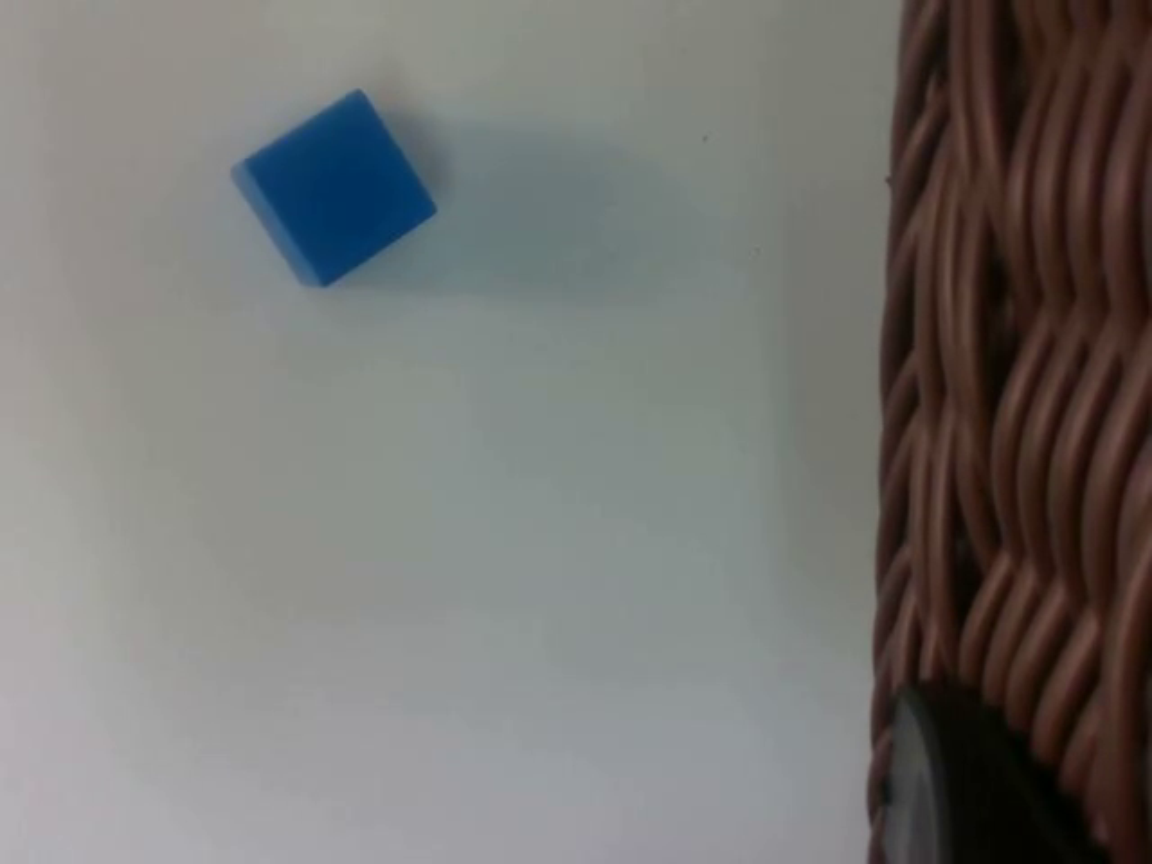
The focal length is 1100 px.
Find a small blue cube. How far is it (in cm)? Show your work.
Location: (333, 189)
Edge pixels: (269, 233), (400, 147)
Apparent span = sqrt((400 - 269)^2 + (233 - 147)^2) = 157 px
Physical span ≈ 3.5 cm
Depth = focal length * physical span / apparent span = 1100 * 3.5 / 157 = 24.5 cm
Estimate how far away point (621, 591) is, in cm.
30.0
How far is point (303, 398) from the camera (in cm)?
26.3
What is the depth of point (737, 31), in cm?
29.6
